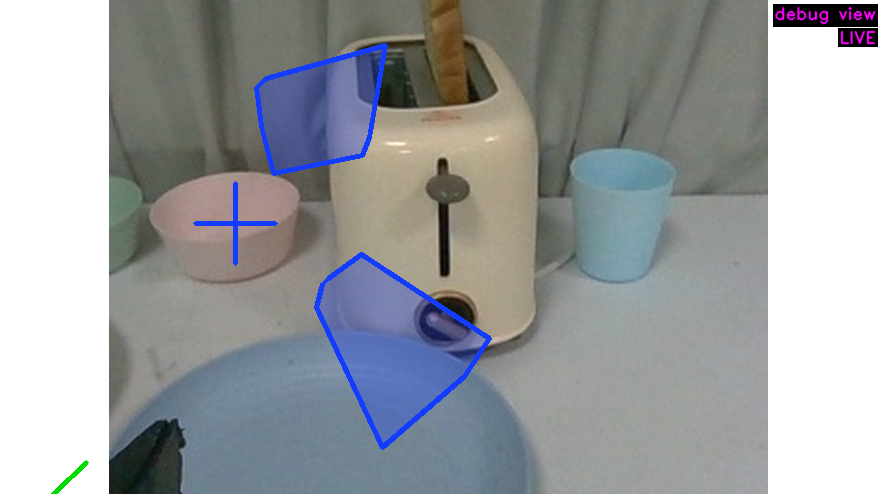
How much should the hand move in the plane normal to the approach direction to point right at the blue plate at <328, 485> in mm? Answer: 52 to the left, then 256 down
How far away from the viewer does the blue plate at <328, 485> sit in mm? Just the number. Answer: 428
